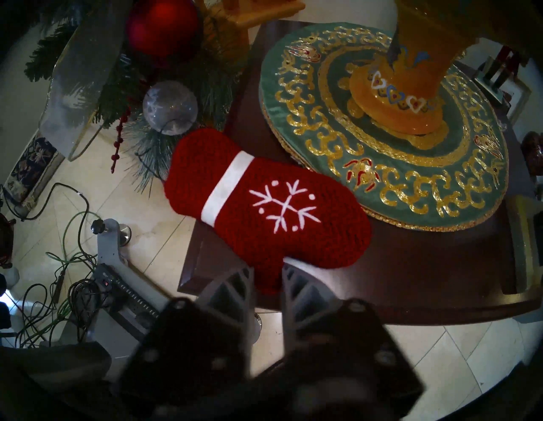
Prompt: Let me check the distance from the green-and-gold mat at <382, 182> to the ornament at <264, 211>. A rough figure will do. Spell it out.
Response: eight centimetres

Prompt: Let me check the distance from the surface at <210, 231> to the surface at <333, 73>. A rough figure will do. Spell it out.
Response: eighteen centimetres

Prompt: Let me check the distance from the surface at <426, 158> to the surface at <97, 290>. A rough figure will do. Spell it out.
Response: ninety-five centimetres

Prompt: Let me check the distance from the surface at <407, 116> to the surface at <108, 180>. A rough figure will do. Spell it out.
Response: one hundred twenty-one centimetres

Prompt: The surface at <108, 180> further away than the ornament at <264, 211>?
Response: yes

